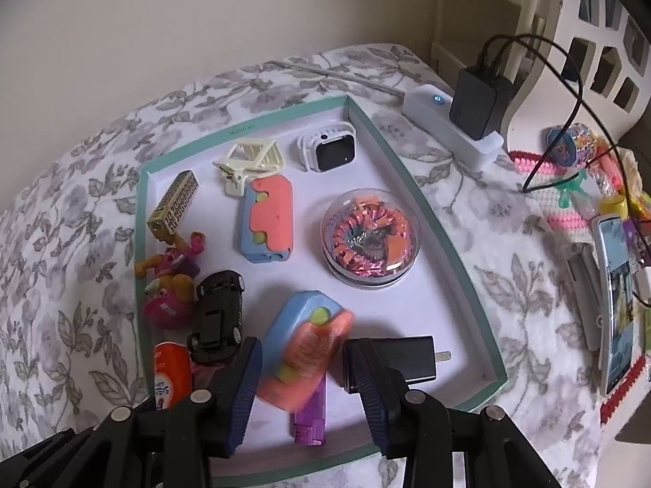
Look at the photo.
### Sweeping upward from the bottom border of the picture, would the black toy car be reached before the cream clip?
Yes.

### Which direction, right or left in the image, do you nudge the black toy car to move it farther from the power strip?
Left.

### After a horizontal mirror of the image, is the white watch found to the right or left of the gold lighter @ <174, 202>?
Left.

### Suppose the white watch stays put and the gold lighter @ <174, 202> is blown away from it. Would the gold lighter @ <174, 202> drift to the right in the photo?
No.

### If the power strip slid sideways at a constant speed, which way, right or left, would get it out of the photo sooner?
Right.

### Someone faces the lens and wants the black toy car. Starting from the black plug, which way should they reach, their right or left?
Right.

